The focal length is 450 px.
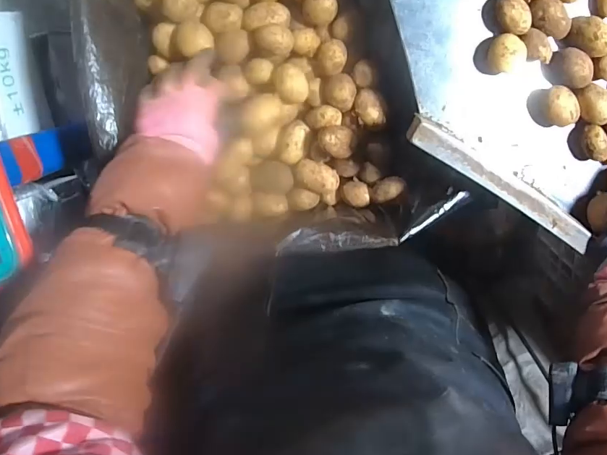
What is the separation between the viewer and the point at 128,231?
14.10 inches

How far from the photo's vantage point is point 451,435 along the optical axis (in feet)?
0.70

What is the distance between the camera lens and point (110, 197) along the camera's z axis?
1.191 ft

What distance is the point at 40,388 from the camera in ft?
0.75

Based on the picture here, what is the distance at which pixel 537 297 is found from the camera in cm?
119.2

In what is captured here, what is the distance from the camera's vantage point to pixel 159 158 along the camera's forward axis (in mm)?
387

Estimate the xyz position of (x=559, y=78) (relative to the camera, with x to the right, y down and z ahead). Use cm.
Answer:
(28.8, -16.0, 41.4)

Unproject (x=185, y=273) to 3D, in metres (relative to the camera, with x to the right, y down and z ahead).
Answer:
(-0.104, 0.041, 0.382)

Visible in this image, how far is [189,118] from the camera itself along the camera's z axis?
451mm

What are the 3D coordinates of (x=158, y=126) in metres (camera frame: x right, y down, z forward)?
(-0.152, -0.107, 0.444)

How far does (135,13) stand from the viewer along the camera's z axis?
19.49 inches

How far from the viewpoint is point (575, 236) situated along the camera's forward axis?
0.43m
